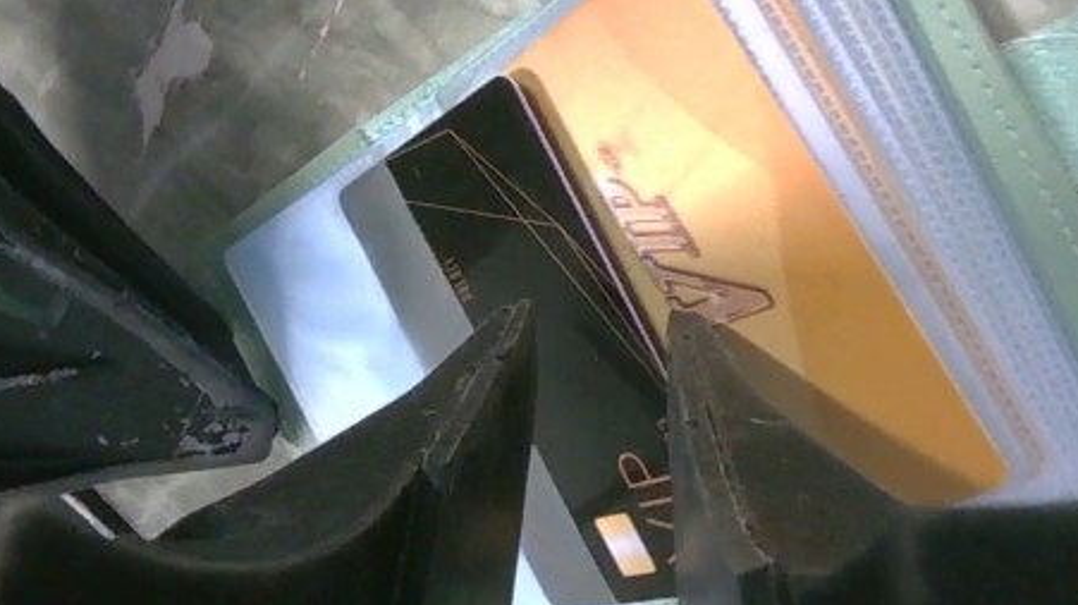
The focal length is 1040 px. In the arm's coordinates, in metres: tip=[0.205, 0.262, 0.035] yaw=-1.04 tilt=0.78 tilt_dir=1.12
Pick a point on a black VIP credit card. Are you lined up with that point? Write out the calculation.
Black VIP credit card: at (479, 173)
Spot straight below the gripper: (632, 311)
Offset right in the picture ≈ -0.027 m
Offset up in the picture ≈ 0.018 m
Picture right, in the arm's axes = (cos(yaw), sin(yaw)) = (cos(-1.04), sin(-1.04)) = (0.506, -0.862)
Picture up, in the arm's axes = (-sin(yaw), cos(yaw)) = (0.862, 0.506)
Move = offset right × picture right + offset up × picture up = -0.027 × (0.506, -0.862) + 0.018 × (0.862, 0.506) = (0.002, 0.032) m
Target = tip + move = (0.205, 0.262) + (0.002, 0.032) = (0.207, 0.294) m
Length of the move = √(0.002² + 0.032²) = 0.032 m
Lined up (within 0.02 m)? 0.032 ≥ 0.02, so no
